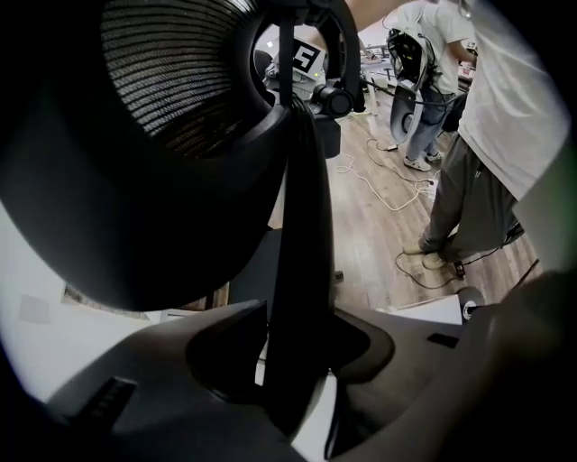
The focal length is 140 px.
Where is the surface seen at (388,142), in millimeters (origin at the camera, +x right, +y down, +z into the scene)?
(1235, -1129, 1310)

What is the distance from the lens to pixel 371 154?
4.389 ft

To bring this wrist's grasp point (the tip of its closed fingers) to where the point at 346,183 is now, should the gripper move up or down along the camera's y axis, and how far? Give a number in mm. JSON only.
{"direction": "up", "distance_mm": 555}

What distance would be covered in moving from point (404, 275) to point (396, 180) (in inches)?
35.59

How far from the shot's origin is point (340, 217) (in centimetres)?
119.3

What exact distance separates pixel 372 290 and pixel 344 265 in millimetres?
274

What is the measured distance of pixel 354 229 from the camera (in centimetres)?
108.5

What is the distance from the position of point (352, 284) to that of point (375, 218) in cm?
58.1

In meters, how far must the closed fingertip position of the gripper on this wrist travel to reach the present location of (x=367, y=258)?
1.026

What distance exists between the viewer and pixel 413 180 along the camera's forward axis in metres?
0.990

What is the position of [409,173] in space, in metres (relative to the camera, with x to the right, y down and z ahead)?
(1.191, -0.576, 1.034)

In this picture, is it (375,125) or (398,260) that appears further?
(375,125)

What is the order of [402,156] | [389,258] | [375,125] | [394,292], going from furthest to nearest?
[375,125] → [402,156] → [389,258] → [394,292]

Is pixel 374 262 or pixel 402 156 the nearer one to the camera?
pixel 374 262

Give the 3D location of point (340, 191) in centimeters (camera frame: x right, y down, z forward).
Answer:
(51.2, -40.6, 131.2)

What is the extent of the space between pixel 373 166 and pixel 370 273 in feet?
3.710

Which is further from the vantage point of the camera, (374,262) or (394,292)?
(374,262)

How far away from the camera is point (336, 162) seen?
1515mm

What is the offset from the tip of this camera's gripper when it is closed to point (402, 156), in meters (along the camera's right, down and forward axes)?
(1.240, -0.887, 1.030)

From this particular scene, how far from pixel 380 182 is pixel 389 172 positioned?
0.599 ft

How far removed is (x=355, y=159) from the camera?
1.411 meters

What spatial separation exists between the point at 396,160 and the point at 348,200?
77.5 cm

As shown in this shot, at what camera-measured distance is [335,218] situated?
1207 millimetres

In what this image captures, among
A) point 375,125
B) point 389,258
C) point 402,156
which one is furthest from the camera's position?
point 375,125

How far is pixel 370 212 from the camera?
1078mm

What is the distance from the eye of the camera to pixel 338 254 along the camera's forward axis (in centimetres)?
105.8
